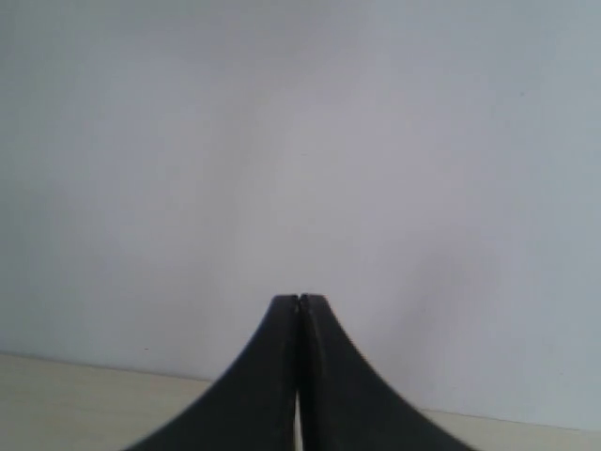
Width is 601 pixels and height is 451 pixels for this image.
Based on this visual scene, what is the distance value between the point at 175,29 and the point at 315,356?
0.575 metres

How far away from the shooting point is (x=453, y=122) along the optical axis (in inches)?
27.33

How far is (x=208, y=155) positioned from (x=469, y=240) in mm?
424

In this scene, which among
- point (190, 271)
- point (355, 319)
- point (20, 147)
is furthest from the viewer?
point (355, 319)

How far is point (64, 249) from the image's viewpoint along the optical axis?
602mm

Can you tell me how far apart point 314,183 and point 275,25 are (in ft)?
0.713

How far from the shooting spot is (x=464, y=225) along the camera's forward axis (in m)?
0.727

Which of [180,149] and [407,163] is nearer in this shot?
[180,149]

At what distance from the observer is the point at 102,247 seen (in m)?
0.612

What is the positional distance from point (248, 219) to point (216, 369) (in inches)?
8.96

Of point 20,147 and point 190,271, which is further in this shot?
point 190,271

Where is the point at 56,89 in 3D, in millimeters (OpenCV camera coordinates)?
(-292, -138, 562)

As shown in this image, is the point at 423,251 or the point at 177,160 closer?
the point at 177,160

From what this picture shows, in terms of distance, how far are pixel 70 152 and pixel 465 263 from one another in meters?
0.593

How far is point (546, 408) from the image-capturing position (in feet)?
2.702

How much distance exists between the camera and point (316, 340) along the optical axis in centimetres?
9.1

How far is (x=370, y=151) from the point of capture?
67.4 centimetres

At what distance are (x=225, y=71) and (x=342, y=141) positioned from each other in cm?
18.6

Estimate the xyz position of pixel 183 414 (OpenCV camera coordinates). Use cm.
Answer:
(-1.7, 3.0, 6.7)

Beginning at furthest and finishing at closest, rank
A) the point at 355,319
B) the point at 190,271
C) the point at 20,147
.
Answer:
1. the point at 355,319
2. the point at 190,271
3. the point at 20,147

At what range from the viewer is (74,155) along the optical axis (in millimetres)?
582

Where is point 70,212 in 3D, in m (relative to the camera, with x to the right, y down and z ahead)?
(-0.291, 0.011, 0.595)

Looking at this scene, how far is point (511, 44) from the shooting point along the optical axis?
69.3 centimetres
